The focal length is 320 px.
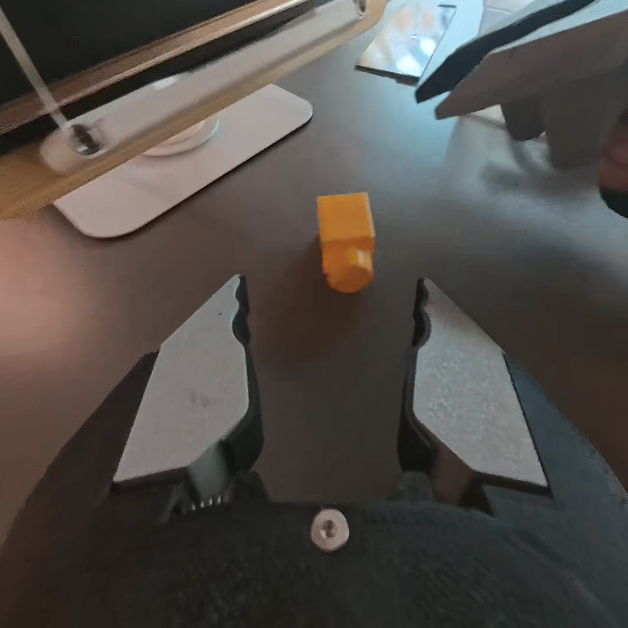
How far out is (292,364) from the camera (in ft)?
0.60

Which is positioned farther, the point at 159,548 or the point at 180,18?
the point at 180,18

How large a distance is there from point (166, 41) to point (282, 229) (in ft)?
0.38

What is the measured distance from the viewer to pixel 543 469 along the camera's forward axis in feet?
0.20

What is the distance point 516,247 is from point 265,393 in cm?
19.1

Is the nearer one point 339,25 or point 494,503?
point 494,503

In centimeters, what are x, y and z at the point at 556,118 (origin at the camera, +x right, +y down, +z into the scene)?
(10.2, -8.2, 12.7)

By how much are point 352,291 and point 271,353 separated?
0.204 ft

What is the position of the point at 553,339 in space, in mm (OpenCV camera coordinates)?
(139, 15, 177)

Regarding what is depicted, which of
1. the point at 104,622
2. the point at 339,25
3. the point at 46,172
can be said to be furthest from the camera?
the point at 339,25

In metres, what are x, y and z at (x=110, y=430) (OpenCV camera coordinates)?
(-0.043, 0.025, 0.072)

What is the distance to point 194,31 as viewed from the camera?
0.540 feet

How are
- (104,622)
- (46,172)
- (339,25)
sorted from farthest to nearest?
1. (339,25)
2. (46,172)
3. (104,622)

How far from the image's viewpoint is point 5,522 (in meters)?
0.16

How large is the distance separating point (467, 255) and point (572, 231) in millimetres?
80

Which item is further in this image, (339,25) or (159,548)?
(339,25)

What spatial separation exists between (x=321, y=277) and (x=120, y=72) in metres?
0.14

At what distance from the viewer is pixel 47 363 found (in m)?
0.19

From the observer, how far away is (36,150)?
0.14m

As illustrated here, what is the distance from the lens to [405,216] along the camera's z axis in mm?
232

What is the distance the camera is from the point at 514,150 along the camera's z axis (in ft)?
0.86

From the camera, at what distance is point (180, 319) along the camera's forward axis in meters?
0.20

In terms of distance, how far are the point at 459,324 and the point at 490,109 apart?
29.3 centimetres
